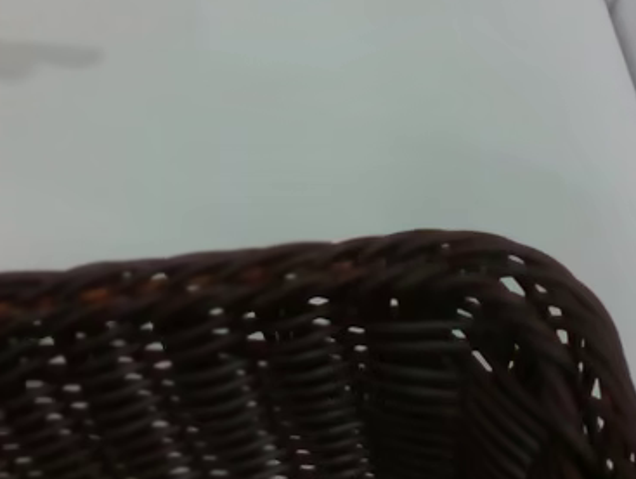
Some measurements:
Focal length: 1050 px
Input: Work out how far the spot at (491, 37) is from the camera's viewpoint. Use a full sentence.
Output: Seen from the camera, the spot at (491, 37) lies at a depth of 49.0 cm.
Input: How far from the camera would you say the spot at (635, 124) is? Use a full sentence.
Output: Relative to the camera, the spot at (635, 124) sits at a depth of 47.5 cm.
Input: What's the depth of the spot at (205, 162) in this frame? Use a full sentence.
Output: As far as I can tell, the spot at (205, 162) is 41.4 cm from the camera.
